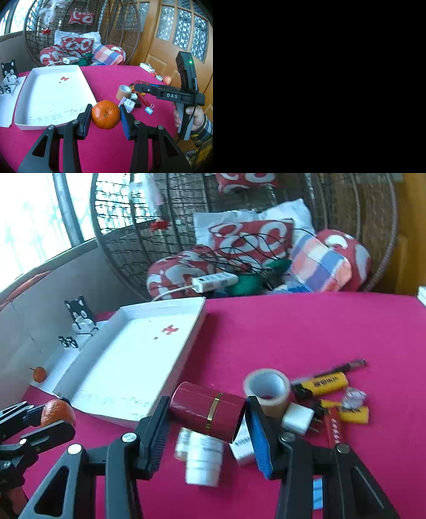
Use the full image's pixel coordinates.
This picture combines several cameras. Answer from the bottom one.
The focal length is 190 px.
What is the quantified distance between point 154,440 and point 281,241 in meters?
0.849

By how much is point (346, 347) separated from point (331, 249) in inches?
12.22

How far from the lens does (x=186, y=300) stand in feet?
1.412

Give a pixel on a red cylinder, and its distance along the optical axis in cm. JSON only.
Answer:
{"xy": [207, 411], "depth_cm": 9.9}

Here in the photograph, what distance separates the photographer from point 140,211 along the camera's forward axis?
630mm

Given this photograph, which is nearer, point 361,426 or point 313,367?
point 361,426

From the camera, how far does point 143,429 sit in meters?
0.083

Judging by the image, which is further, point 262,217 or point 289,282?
point 262,217

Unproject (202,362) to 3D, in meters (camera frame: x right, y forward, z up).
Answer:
(-0.016, 0.317, -0.027)

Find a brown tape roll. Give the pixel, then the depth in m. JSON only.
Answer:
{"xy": [267, 388], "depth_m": 0.213}

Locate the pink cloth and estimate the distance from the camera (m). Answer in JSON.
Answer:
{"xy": [336, 333], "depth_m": 0.296}

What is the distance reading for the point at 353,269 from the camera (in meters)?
0.339

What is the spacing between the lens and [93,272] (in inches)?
24.96

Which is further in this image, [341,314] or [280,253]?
[280,253]

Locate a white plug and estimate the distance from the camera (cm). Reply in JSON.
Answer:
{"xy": [297, 418], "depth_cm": 18.2}

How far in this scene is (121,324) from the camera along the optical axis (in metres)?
0.482

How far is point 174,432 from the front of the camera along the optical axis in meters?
0.229

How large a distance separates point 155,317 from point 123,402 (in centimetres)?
25.4

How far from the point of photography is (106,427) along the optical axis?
0.810 feet

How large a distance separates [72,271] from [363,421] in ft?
2.851

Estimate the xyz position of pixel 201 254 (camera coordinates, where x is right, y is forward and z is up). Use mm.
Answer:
(-41, 680, 348)
